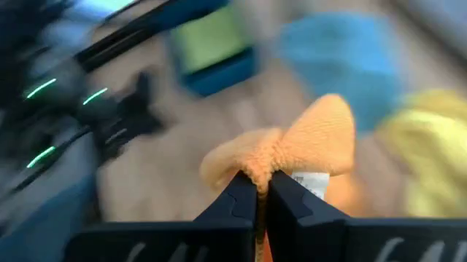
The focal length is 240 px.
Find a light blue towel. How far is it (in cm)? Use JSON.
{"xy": [334, 51], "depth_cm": 43.5}
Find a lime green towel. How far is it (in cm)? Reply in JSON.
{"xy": [211, 40], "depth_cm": 54.8}
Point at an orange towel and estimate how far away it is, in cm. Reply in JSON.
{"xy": [314, 148], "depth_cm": 10.6}
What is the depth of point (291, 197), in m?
0.070
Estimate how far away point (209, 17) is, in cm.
57.9
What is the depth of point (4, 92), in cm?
24.3
